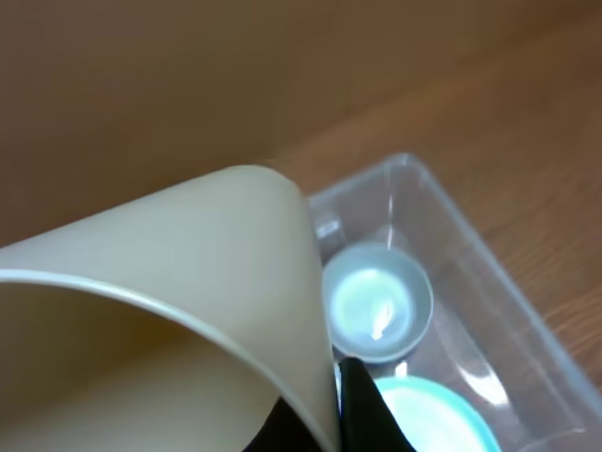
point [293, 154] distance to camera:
60 cm
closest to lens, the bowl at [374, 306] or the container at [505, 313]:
The container
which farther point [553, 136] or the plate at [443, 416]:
Point [553, 136]
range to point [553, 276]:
47 cm
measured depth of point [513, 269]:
48 cm
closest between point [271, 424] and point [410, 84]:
Point [271, 424]
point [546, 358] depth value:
33 cm
